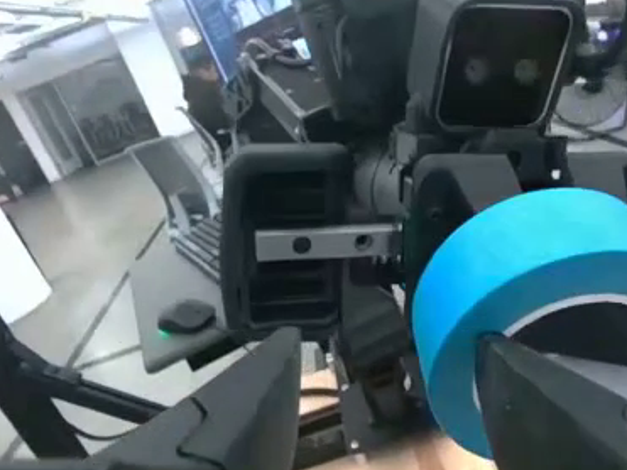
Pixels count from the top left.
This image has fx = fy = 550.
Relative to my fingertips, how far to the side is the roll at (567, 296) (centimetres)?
3 centimetres right
